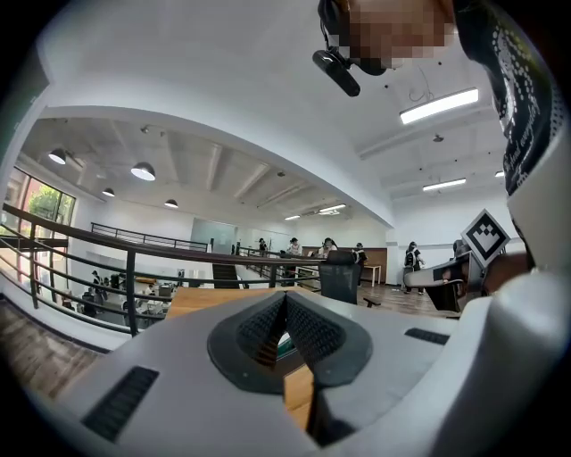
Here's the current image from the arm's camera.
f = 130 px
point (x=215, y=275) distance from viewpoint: 4.29 metres
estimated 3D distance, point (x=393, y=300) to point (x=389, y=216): 2.55 metres
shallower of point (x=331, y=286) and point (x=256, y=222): Point (x=331, y=286)
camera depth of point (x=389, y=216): 3.71 metres
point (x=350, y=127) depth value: 2.23 metres
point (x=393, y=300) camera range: 2.57 metres
